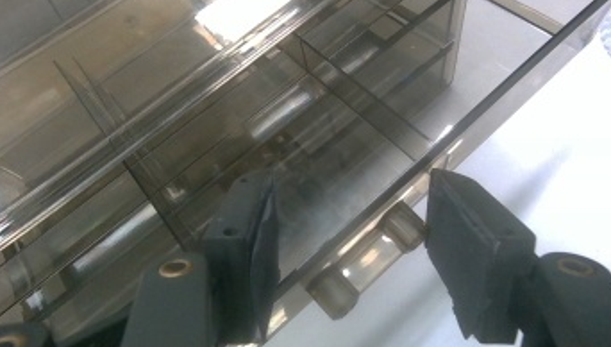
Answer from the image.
Checking: how far is point (x=324, y=215) from my camera right now? Answer in a sentence.
I'd say 189 mm.
Checking: how far is point (x=542, y=179) from my camera right now? Answer in a sentence.
I'd say 185 mm.
Checking: how far is point (x=458, y=206) from my camera right now? Answer in a sentence.
I'd say 80 mm.
Checking: how far is point (x=533, y=172) from my camera right now? Answer in a sentence.
I'd say 188 mm.
